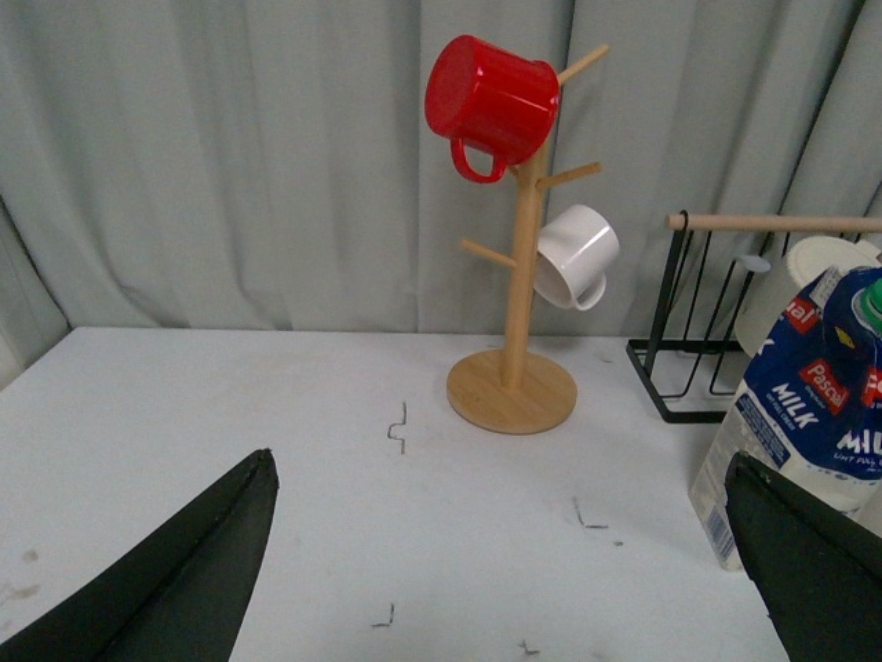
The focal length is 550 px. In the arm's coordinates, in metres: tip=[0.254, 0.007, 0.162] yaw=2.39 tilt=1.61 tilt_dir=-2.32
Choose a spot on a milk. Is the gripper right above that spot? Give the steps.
Milk: at (806, 428)
Going straight down, the gripper lands: below the image
Error right in the image ≈ 0.209 m
Error up in the image ≈ 0.176 m
Image right, in the arm's axes = (cos(yaw), sin(yaw)) = (cos(2.39), sin(2.39)) = (-0.731, 0.683)
Image up, in the arm's axes = (-sin(yaw), cos(yaw)) = (-0.683, -0.731)
Move = error right × image right + error up × image up = 0.209 × (-0.731, 0.683) + 0.176 × (-0.683, -0.731) = (-0.273, 0.014) m
Target = tip + move = (0.254, 0.007) + (-0.273, 0.014) = (-0.019, 0.021) m
Distance to move = √((-0.273)² + 0.014²) = 0.273 m
Lined up (within 0.02 m)? 0.273 ≥ 0.02, so no
